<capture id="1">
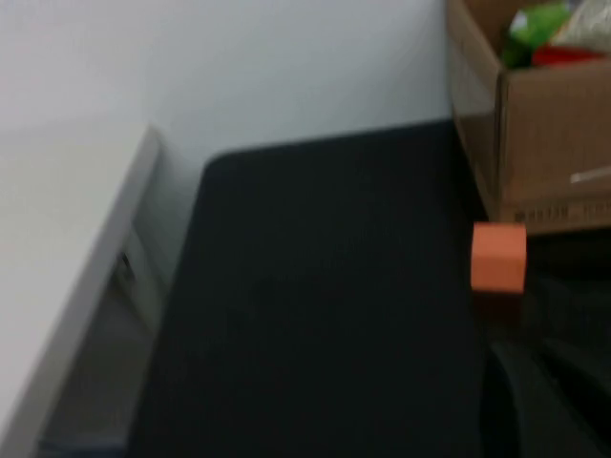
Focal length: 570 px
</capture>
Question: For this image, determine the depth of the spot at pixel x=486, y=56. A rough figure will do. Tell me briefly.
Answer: Roughly 41 cm.

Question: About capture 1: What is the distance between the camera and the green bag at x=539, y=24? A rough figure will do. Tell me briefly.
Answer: About 51 cm from the camera.

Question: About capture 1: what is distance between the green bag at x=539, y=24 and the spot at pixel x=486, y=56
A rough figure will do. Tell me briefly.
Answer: Roughly 14 cm.

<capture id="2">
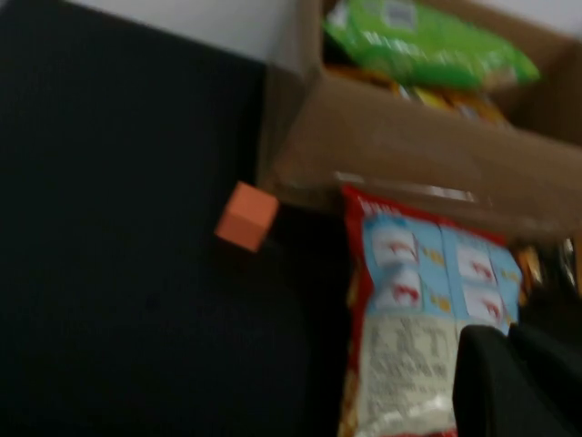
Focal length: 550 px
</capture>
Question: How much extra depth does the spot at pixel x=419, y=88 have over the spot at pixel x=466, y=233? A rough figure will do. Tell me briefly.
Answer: 9 cm behind.

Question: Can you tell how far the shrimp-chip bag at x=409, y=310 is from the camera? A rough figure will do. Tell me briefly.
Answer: 38 cm from the camera.

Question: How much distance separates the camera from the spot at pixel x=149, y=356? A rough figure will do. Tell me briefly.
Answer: 38 cm, roughly.

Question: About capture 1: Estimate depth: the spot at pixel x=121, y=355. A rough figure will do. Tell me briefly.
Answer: 64 cm or so.

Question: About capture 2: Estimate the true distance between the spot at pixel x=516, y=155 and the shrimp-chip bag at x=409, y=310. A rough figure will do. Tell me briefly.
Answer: Just about 16 cm.

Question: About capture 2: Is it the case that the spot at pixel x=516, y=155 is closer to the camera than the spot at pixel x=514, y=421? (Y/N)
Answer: N

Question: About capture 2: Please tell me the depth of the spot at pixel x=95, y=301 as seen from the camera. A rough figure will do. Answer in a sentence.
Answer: The depth is 39 cm.

